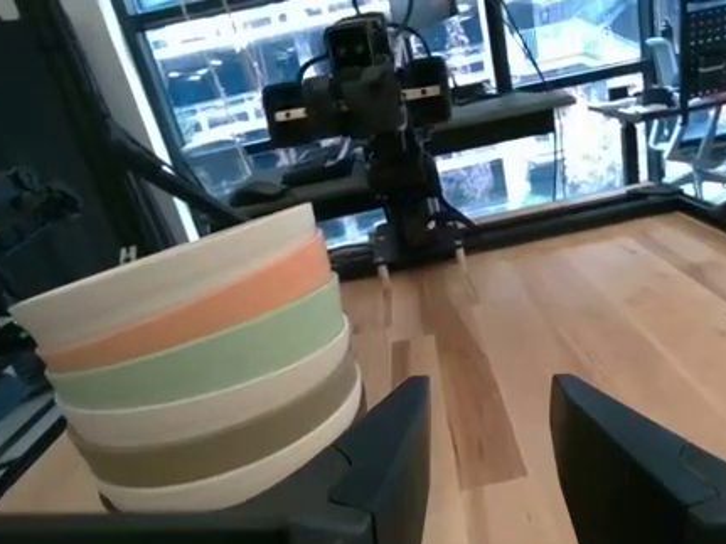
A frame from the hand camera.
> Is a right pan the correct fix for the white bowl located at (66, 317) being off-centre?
no
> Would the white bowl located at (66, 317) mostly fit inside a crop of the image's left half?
yes
